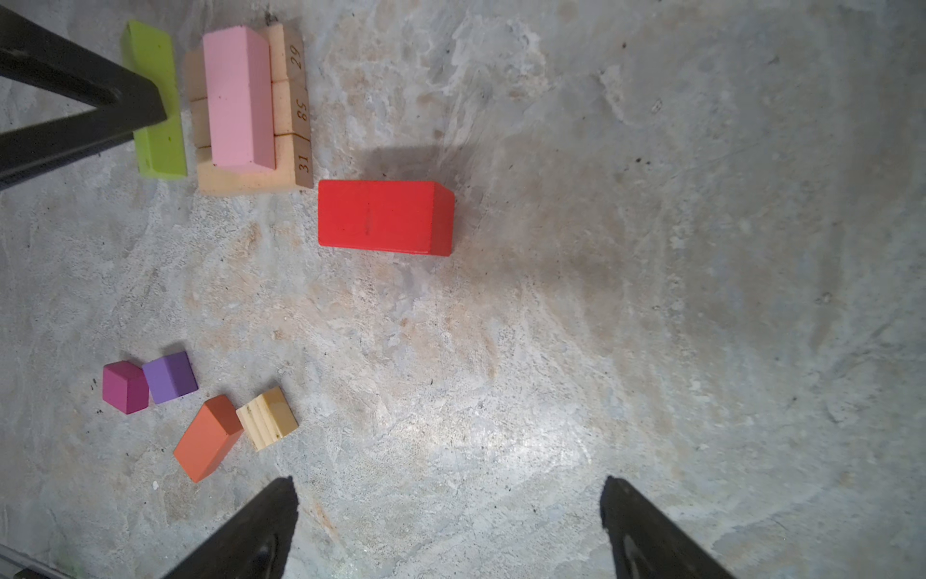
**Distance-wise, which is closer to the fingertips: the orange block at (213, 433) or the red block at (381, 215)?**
the red block

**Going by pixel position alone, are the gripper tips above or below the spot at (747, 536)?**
above

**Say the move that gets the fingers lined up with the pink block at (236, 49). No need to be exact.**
10 cm to the left, 12 cm up

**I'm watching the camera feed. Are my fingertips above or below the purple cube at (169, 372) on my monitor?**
below

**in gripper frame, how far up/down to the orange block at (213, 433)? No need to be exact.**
9 cm down

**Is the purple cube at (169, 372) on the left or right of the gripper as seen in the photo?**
left

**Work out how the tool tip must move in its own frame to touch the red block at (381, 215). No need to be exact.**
3 cm to the left, 6 cm up, 9 cm forward

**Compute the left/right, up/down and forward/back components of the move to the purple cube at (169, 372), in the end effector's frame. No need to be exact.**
20 cm to the left, 6 cm down, 13 cm forward

